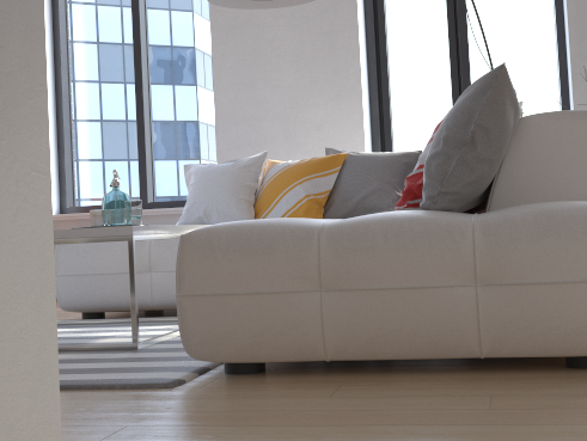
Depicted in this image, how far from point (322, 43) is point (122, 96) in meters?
1.66

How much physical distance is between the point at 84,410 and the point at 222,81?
15.7 ft

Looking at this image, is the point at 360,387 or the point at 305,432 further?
the point at 360,387

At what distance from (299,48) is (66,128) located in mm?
1921

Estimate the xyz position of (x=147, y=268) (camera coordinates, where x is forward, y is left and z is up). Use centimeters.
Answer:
(524, 72, -24)

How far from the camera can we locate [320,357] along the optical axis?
290cm

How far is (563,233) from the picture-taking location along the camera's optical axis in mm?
2753

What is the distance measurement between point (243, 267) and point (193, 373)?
0.35 metres

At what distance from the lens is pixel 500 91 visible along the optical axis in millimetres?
3092

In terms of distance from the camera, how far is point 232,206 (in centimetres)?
577

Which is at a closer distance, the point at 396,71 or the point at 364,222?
the point at 364,222

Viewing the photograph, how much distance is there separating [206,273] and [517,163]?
1037mm

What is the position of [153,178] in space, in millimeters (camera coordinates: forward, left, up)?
(7654, 1016, 304)

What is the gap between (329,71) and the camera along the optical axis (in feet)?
22.7

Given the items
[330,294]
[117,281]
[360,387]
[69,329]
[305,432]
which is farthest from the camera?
[117,281]

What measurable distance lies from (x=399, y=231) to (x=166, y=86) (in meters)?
5.03

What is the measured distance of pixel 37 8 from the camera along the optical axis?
1178 mm

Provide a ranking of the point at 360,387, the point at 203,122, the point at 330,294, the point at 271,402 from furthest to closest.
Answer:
the point at 203,122 > the point at 330,294 > the point at 360,387 > the point at 271,402

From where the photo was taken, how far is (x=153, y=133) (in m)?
7.65

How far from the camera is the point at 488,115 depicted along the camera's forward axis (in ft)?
10.2

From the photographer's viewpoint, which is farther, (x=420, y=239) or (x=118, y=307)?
(x=118, y=307)

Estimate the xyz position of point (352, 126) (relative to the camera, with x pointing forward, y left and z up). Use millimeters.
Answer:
(6892, -379, 615)

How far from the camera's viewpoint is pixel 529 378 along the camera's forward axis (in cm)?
271
